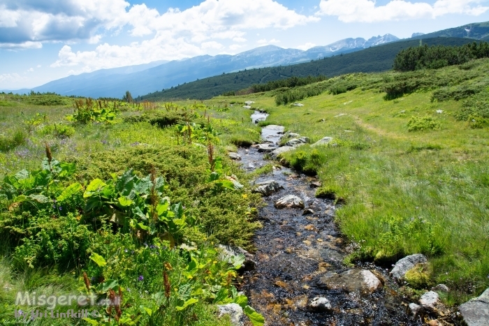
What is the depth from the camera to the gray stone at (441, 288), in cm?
502.0
